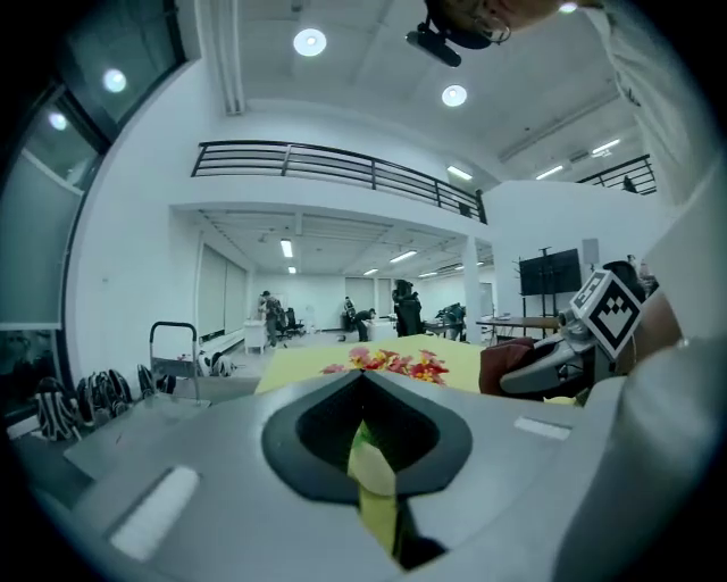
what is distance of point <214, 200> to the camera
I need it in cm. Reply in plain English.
Relative to the camera, point <214, 200> sits at a depth of 177 cm.

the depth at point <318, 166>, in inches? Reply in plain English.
Point <318, 166> appears at a camera distance of 98 in.

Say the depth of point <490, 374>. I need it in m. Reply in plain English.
From the lens, point <490, 374> is about 0.19 m away.

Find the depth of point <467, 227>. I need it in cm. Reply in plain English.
Point <467, 227> sits 332 cm from the camera.

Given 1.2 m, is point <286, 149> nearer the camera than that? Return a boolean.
False

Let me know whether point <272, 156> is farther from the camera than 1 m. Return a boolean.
True

